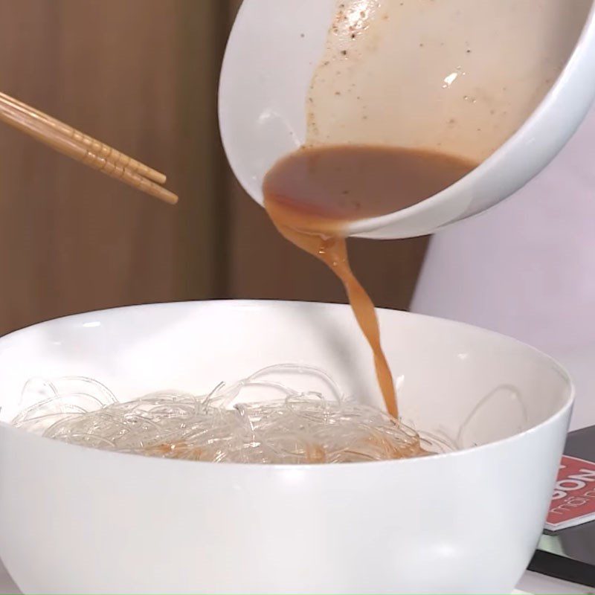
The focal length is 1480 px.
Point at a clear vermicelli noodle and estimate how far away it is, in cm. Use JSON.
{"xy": [224, 423], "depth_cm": 52.4}
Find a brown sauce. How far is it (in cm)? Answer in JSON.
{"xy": [347, 198], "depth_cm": 54.6}
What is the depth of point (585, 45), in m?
0.478
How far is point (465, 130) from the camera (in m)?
0.553
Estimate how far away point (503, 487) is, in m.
0.397
